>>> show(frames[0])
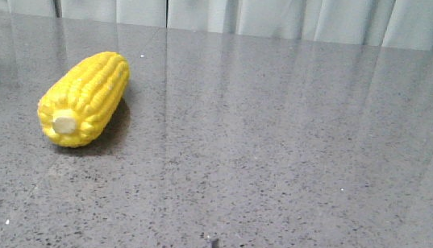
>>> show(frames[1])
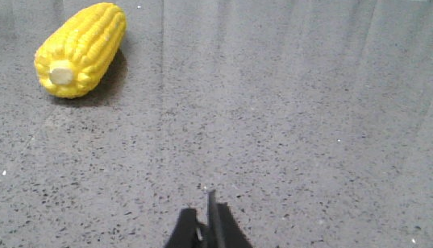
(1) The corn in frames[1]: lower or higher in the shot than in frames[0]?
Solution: higher
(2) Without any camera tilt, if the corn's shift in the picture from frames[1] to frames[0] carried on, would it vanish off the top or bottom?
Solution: bottom
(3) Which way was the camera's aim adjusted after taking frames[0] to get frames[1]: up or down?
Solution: down
